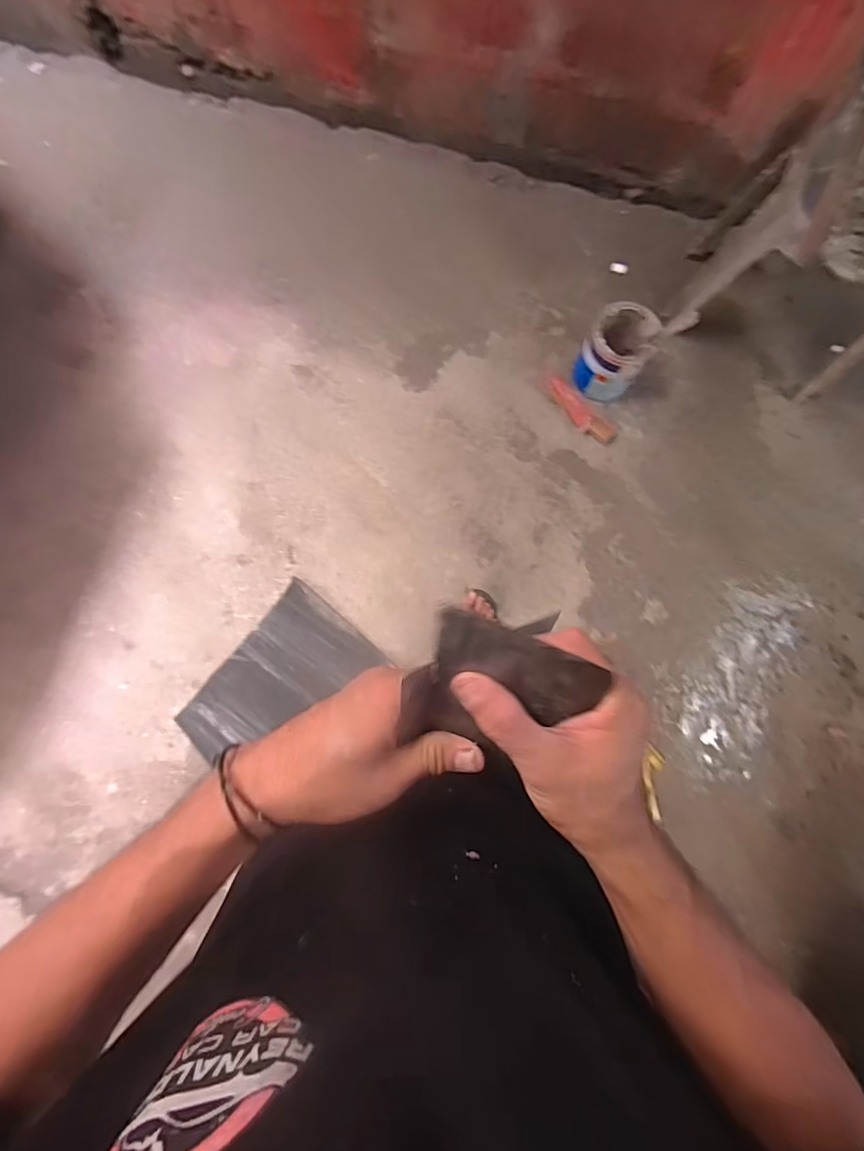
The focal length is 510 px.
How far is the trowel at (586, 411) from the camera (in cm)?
144.8
